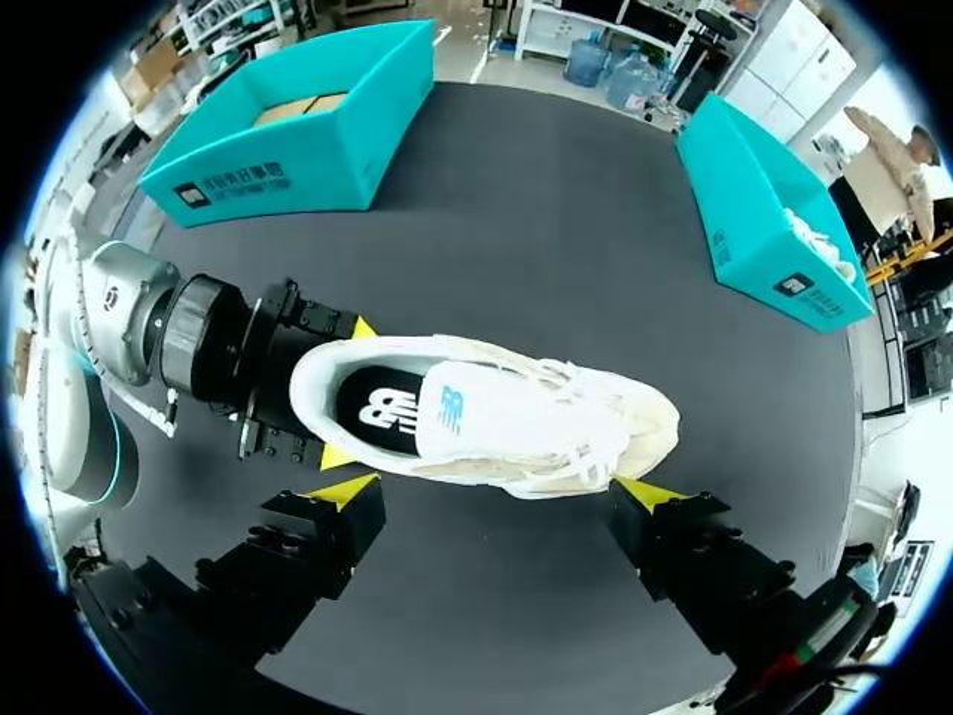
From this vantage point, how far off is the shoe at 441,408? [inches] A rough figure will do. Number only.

7

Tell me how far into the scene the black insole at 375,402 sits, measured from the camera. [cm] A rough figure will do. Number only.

22

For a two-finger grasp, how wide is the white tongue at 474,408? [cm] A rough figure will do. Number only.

5

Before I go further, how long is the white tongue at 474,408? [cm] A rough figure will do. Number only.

9

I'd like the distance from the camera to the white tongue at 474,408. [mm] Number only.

173

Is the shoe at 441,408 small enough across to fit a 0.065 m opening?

nope

